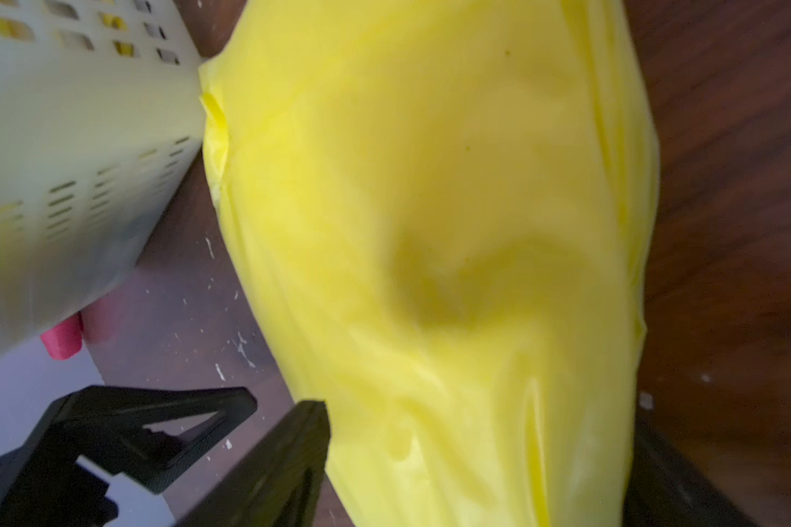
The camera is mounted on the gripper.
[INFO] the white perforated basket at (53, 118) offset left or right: 121 mm left
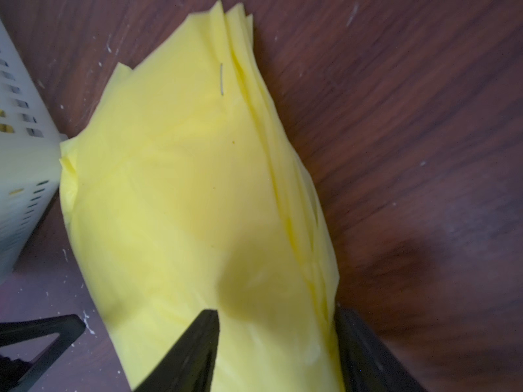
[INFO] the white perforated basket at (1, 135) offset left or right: 158 mm left
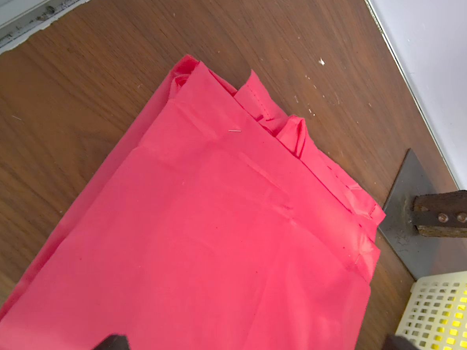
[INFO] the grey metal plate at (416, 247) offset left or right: 246 mm right
